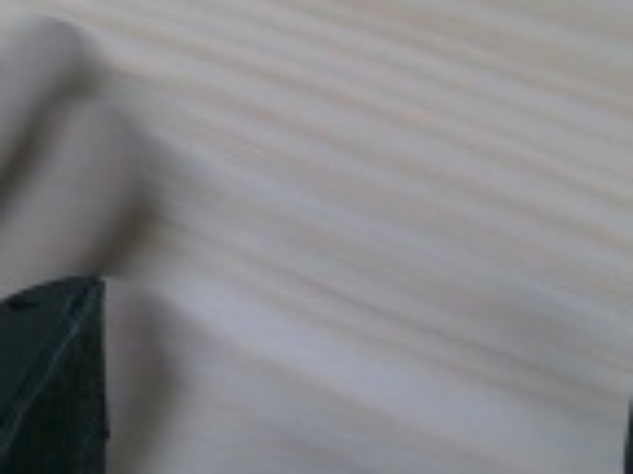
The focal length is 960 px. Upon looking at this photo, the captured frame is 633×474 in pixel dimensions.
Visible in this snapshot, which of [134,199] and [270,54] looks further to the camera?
[270,54]

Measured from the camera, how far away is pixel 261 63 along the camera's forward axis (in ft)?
0.548

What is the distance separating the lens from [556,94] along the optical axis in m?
0.164

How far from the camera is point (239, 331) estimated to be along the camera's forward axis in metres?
0.140

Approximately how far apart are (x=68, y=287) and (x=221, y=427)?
0.154 feet

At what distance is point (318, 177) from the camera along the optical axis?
154mm

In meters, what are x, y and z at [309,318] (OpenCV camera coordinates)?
(-0.001, 0.012, 0.141)

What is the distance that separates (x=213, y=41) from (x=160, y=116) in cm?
1.8

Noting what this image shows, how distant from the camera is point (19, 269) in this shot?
13.3cm

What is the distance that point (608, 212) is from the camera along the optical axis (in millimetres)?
152

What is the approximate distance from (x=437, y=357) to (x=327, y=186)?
3.4cm

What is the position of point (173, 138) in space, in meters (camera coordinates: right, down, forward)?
(-0.024, -0.016, 0.158)

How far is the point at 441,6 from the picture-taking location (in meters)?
0.175

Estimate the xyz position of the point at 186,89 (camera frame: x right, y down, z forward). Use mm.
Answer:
(-22, -25, 164)

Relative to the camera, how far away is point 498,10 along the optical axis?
0.174 m

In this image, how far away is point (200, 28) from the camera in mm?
171

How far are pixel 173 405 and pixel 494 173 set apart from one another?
6.3cm

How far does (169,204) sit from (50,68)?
0.028 m

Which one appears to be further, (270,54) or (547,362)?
(270,54)

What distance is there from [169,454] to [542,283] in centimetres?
6.1
